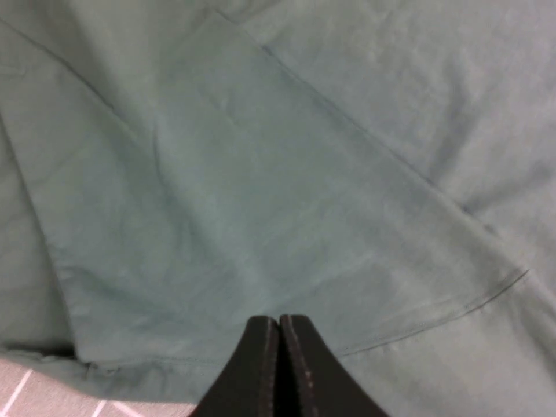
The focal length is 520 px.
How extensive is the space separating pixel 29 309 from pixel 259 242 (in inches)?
5.64

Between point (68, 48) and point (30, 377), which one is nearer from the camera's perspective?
point (30, 377)

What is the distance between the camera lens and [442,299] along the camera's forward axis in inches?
11.39

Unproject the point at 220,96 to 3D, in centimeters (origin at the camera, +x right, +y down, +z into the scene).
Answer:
(-3.7, -7.2, 33.6)

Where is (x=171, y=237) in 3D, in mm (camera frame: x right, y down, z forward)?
(-63, 17, 309)

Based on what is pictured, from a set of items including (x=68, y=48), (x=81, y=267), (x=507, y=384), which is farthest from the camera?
(x=68, y=48)

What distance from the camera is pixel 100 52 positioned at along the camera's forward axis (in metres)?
0.349

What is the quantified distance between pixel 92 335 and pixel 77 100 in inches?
6.08

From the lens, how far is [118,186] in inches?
12.67

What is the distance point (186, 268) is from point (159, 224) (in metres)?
0.032

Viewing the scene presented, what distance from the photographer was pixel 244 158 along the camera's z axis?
32.3 centimetres

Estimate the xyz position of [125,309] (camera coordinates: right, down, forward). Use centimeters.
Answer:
(-8.6, 5.7, 29.4)

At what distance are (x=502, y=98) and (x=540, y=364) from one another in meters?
0.155

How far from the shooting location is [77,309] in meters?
0.289

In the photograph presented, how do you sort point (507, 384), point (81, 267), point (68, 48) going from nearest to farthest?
1. point (507, 384)
2. point (81, 267)
3. point (68, 48)

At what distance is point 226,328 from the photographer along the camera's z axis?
291mm

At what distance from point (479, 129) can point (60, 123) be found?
0.262 metres

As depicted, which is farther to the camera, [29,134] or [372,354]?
[29,134]

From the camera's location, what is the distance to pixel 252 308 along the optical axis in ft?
0.963

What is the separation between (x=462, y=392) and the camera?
0.273 meters

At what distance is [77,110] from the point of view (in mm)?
339

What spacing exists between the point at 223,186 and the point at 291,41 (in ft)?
0.352

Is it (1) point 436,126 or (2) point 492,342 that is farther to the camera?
(1) point 436,126
